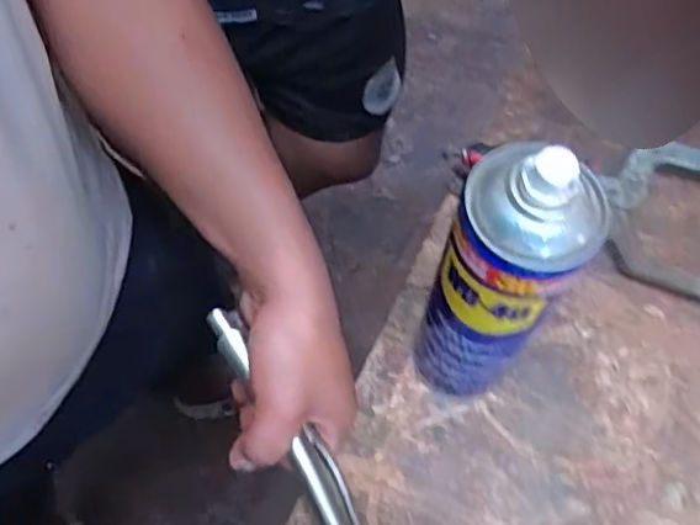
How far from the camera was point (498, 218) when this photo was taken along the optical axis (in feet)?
0.963

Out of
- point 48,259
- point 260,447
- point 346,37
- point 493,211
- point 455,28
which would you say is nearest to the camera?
point 493,211

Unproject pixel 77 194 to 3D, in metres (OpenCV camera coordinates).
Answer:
(-0.142, -0.035, 0.359)

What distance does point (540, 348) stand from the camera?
0.480m

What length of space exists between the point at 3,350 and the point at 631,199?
427 millimetres

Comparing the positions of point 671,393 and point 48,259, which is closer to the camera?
point 48,259

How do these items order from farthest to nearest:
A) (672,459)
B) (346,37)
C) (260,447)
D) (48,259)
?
(346,37)
(672,459)
(260,447)
(48,259)

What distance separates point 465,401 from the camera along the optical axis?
1.521ft

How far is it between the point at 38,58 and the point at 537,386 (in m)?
0.359

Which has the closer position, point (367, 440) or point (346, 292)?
point (367, 440)

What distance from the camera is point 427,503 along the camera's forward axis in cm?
43.3

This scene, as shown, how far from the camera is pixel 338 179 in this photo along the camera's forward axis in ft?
3.104

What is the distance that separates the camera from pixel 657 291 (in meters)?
0.493

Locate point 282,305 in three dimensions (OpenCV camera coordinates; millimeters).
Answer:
(-36, 23, 376)

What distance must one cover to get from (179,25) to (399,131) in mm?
1128

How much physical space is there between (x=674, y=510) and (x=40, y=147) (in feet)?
1.383

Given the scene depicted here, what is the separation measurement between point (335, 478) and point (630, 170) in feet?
1.049

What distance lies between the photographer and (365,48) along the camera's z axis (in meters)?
0.802

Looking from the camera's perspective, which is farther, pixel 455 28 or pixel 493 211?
pixel 455 28

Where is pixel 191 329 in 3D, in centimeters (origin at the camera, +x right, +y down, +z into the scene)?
(-14.1, 6.0, 61.5)

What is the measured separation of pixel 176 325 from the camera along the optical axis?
610 mm

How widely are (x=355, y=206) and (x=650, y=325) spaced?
108.8cm

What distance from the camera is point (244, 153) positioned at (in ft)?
1.289
